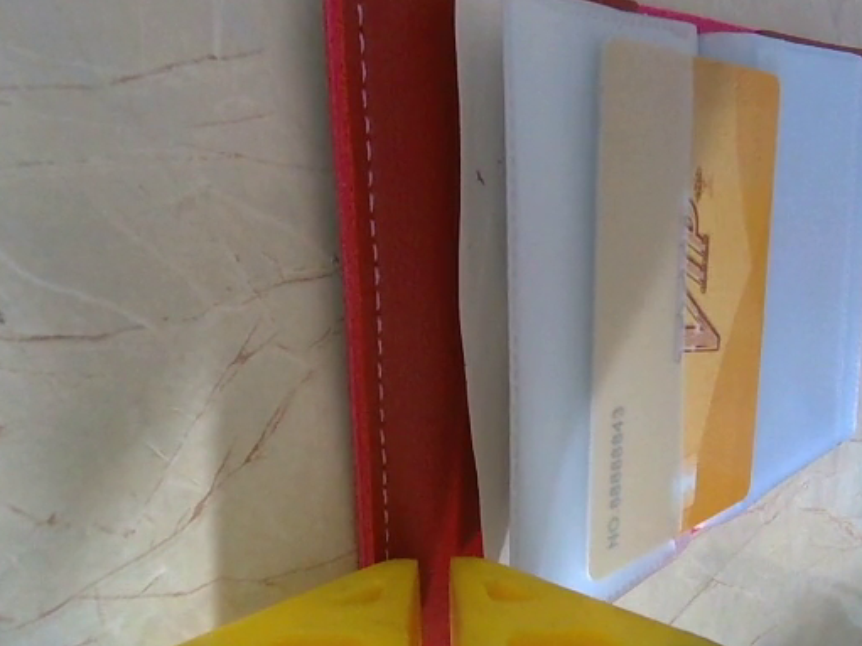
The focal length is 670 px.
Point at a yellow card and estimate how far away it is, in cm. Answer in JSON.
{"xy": [734, 100], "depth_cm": 11.6}
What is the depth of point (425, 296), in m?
0.09
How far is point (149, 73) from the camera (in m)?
0.07
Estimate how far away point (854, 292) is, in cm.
16.3
